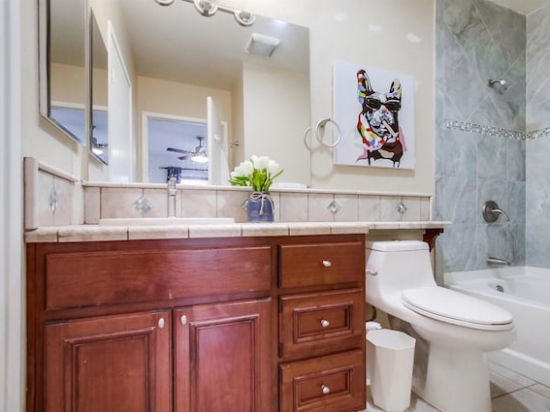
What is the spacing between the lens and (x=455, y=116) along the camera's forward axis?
2.18 meters

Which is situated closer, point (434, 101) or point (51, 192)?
point (51, 192)

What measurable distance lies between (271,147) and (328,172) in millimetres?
409

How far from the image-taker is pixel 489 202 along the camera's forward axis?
7.57 ft

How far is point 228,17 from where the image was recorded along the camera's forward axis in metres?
1.64

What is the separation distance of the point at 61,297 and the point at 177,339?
0.34m

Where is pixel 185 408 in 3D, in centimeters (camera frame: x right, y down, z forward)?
(-28, 64, 93)

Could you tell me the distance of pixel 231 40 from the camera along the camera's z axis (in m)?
1.66

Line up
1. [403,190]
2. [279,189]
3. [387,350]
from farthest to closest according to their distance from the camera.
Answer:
[403,190], [279,189], [387,350]

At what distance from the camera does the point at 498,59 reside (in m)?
2.36

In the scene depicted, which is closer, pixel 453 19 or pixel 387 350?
pixel 387 350

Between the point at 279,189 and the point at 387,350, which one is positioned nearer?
the point at 387,350

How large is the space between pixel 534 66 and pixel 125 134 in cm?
325

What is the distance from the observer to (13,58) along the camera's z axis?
71cm

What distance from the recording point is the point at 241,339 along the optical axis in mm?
996

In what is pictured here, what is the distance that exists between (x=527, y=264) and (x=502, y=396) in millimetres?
1560

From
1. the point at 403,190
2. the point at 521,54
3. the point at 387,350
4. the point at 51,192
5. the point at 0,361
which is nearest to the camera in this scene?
the point at 0,361

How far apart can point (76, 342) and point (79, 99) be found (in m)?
0.90

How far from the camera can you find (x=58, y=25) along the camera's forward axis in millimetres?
1008

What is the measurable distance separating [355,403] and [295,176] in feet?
3.81

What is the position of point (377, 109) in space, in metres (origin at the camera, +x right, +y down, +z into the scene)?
(0.70, -0.66, 1.93)

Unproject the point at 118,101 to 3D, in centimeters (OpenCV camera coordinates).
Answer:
(-77, -52, 145)

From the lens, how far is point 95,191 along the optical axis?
1.39 m
